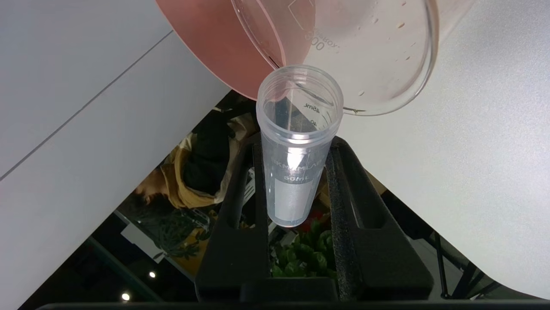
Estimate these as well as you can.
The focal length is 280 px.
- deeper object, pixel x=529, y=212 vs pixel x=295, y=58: pixel x=529, y=212
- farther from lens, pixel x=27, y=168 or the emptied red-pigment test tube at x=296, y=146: pixel x=27, y=168
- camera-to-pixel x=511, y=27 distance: 14.9 centimetres
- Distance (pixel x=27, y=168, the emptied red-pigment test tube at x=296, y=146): 42.2 centimetres
